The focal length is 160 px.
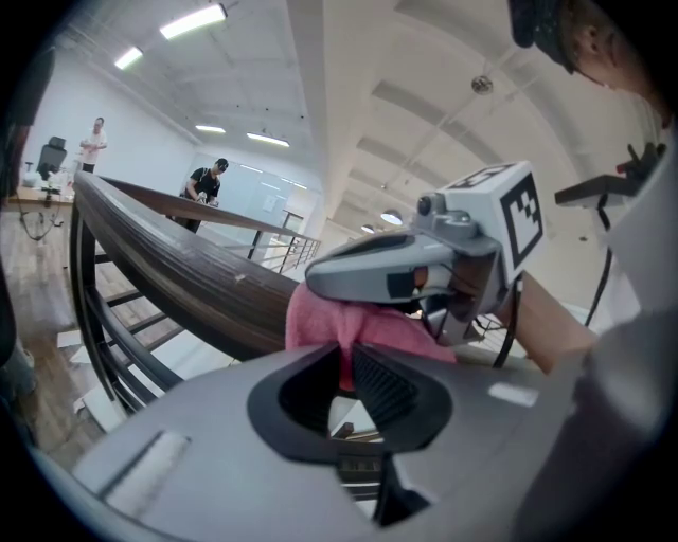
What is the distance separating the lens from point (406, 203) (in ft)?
16.268

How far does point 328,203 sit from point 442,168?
2997 millimetres

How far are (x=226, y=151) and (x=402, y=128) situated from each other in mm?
5178

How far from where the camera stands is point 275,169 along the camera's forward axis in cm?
427.8

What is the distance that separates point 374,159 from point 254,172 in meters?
3.485

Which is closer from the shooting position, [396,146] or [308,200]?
[396,146]

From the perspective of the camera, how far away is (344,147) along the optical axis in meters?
2.670

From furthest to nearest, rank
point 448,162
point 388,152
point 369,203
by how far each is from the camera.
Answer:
point 369,203, point 388,152, point 448,162

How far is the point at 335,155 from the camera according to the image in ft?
7.026

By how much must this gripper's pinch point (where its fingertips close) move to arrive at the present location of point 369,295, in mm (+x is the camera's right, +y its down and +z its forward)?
(12, -31, 0)

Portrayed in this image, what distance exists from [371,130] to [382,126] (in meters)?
0.329

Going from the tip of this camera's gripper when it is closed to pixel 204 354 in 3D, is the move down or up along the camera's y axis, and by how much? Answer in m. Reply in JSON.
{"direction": "down", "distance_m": 0.505}

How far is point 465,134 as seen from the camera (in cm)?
182.1

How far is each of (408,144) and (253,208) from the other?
4238 mm

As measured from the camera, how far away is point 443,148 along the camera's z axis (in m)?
2.383

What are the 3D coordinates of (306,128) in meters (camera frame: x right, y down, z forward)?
(-0.832, -3.270, 3.173)

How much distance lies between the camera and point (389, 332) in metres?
0.117

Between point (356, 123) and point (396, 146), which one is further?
point (396, 146)

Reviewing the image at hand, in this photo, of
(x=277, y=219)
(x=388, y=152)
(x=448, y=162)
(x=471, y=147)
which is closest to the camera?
(x=471, y=147)

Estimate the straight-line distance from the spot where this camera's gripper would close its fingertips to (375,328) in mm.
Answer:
20

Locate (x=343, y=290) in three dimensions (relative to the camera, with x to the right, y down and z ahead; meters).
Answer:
(0.002, 0.019, 0.111)

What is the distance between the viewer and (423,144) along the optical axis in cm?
256.1

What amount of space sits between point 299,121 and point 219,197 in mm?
3144

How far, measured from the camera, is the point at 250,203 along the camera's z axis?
412.8 centimetres

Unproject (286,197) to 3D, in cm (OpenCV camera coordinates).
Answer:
(-157.7, -191.5, 433.0)

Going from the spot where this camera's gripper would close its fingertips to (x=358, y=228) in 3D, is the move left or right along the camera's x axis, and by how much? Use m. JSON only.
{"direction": "right", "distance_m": 0.780}

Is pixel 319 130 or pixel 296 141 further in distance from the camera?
pixel 296 141
